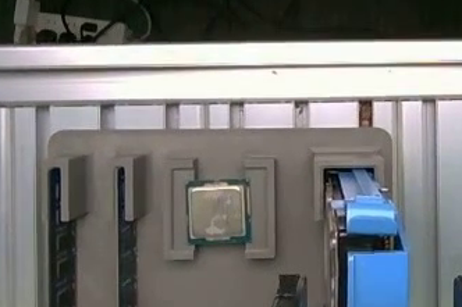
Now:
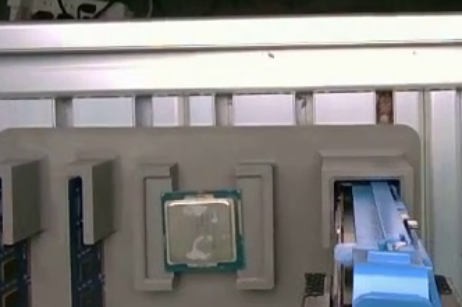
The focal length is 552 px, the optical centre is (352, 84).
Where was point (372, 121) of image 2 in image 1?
[355, 125]
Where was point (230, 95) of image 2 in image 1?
[242, 103]
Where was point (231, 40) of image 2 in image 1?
[243, 60]
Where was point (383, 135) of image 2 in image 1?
[363, 136]
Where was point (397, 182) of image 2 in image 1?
[372, 170]
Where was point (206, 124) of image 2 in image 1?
[222, 127]
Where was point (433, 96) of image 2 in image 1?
[404, 106]
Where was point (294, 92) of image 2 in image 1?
[293, 102]
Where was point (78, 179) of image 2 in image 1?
[122, 169]
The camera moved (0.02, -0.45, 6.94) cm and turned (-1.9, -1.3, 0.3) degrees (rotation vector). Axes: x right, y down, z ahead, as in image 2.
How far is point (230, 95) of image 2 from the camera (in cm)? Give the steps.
In image 1: (242, 103)
Lens distortion: small
Without the rotation = (242, 103) rotated by (1.9, 1.3, -0.3) degrees = (255, 85)
Parallax in x = 255 - 230 = 25 px
Pixels from centre = 255 - 352 = -97 px
Depth = (focal length · move right - pixels from centre · move ahead) / parallax = (552 · 0.02 - (-97) · 6.94) / 25 = (11.04 - (-673.18)) / 25 = 684.22 / 25 = 27.4 cm
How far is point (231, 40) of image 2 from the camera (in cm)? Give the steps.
In image 1: (243, 60)
Lens distortion: small
Without the rotation = (243, 60) rotated by (1.9, 1.3, -0.3) degrees = (256, 42)
Parallax in x = 256 - 231 = 25 px
Pixels from centre = 256 - 352 = -96 px
Depth = (focal length · move right - pixels from centre · move ahead) / parallax = (552 · 0.02 - (-96) · 6.94) / 25 = (11.04 - (-666.24)) / 25 = 677.28 / 25 = 27.1 cm
